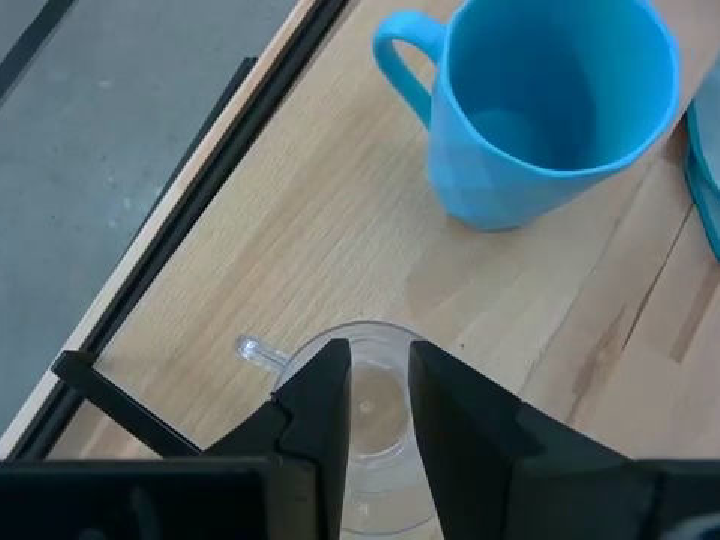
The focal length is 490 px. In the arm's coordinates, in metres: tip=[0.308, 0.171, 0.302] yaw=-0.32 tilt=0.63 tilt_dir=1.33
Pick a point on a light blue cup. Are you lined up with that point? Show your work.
Light blue cup: at (549, 105)
Where the gripper would land if lowered straight down: (372, 390)
Error right in the picture ≈ 0.089 m
Error up in the picture ≈ 0.135 m
Picture right, in the arm's axes = (cos(yaw), sin(yaw)) = (cos(-0.32), sin(-0.32)) = (0.949, -0.315)
Picture up, in the arm's axes = (-sin(yaw), cos(yaw)) = (0.315, 0.949)
Move = error right × picture right + error up × picture up = 0.089 × (0.949, -0.315) + 0.135 × (0.315, 0.949) = (0.127, 0.100) m
Goal = tip + move = (0.308, 0.171) + (0.127, 0.100) = (0.435, 0.271) m
Distance to move = √(0.127² + 0.100²) = 0.162 m
Lined up (within 0.02 m)? 0.162 ≥ 0.02, so no
